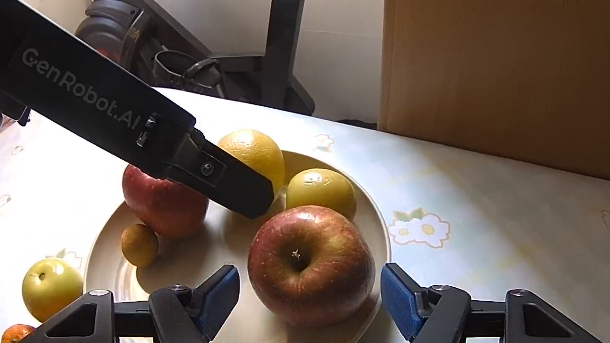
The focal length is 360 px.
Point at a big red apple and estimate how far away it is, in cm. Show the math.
Position in the image: (309, 266)
Endpoints: (284, 210), (336, 323)
Span in pixels = sqrt((336 - 284)^2 + (323 - 210)^2) = 124 px
Real span ≈ 5.2 cm
Distance = focal length * real span / span in pixels = 360 * 5.2 / 124 = 15.1 cm
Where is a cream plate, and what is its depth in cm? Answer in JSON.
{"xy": [377, 220], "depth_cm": 21.8}
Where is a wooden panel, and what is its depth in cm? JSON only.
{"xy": [533, 9], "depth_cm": 23.8}
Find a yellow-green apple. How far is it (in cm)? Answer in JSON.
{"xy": [50, 288], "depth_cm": 17.0}
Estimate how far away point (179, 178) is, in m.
0.168
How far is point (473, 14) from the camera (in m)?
0.266
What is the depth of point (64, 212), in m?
0.272
